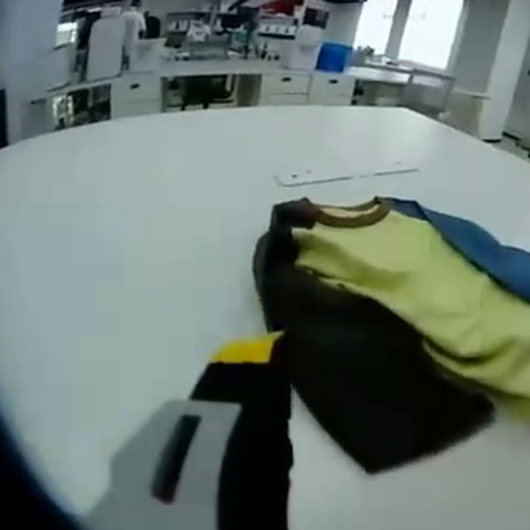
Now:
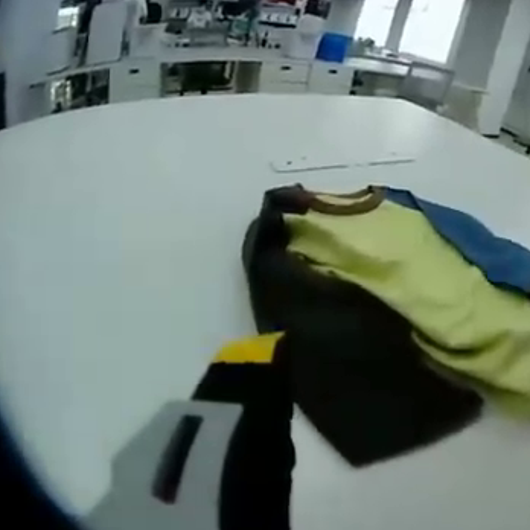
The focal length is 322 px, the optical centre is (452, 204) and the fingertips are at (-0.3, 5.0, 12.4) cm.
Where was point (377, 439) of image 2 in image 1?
[390, 446]
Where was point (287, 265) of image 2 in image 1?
[296, 279]
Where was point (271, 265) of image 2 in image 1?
[282, 280]
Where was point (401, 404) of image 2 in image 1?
[413, 412]
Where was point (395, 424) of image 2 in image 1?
[408, 431]
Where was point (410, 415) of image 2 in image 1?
[422, 422]
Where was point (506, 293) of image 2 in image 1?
[513, 300]
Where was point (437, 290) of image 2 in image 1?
[446, 299]
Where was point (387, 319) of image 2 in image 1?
[395, 327]
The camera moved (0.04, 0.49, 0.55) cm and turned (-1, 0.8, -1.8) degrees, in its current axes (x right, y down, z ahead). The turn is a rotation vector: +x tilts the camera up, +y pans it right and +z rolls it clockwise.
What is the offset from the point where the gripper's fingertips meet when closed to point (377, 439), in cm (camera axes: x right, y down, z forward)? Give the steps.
Same point in image 1: (390, 446)
Lens distortion: too large to triangulate
Estimated depth ≈ 16.6 cm
Right of the camera ≈ -5.0 cm
Down from the camera ≈ 15.5 cm
From the fingertips = (right, down, depth) - fingertips = (-5.0, 15.5, 16.6) - (-0.3, 5.0, 12.4) = (-4.7, 10.5, 4.2) cm
Between the fingers? no
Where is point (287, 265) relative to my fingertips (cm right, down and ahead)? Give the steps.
Same point in image 1: (296, 279)
Lens distortion: too large to triangulate
Estimated depth ≈ 25.9 cm
Right of the camera ≈ -14.9 cm
Down from the camera ≈ 5.5 cm
From the fingertips = (right, down, depth) - fingertips = (-14.9, 5.5, 25.9) - (-0.3, 5.0, 12.4) = (-14.6, 0.5, 13.5) cm
Between the fingers? no
